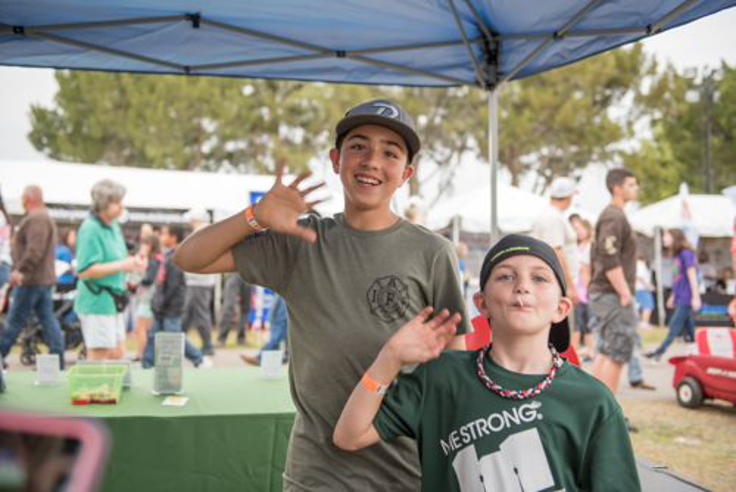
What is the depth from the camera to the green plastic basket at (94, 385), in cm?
262.9
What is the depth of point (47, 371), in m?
3.00
